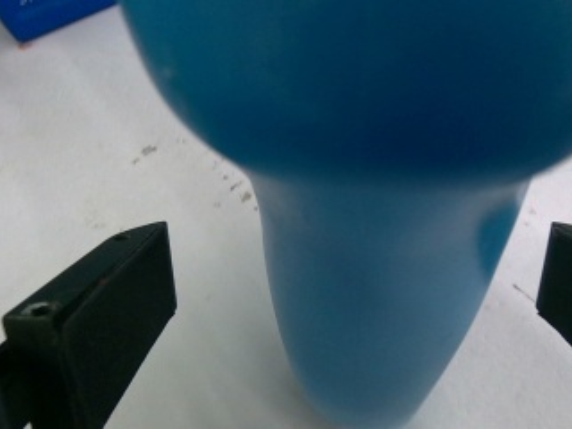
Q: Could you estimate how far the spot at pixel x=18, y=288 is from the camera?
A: 7.7 inches
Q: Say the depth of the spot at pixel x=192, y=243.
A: 7.7 inches
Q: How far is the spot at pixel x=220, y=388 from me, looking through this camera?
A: 6.0 inches
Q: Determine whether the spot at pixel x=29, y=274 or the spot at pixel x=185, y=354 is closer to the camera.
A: The spot at pixel x=185, y=354
